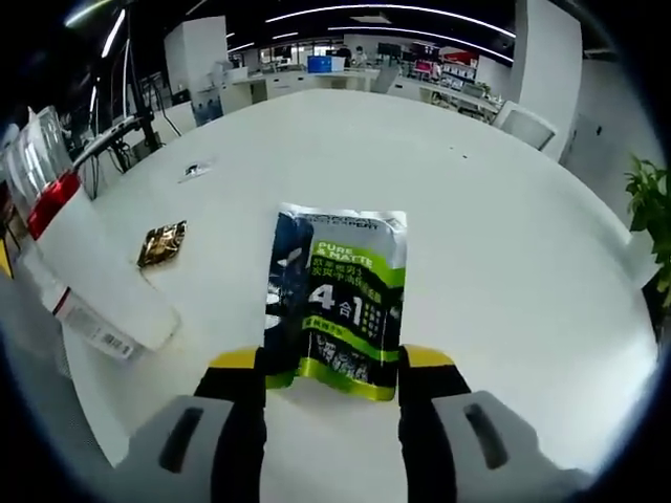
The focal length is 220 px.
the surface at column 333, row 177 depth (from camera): 24.6cm
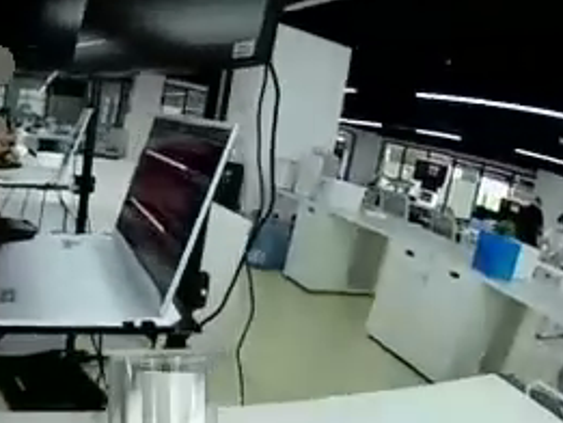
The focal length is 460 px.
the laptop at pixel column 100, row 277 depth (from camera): 59.0cm
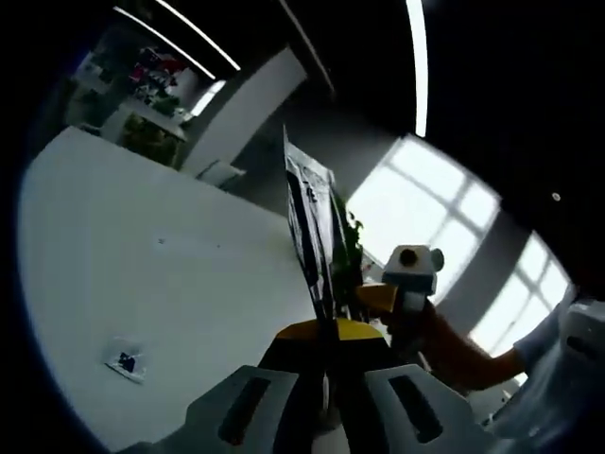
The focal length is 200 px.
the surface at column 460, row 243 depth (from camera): 199.7cm
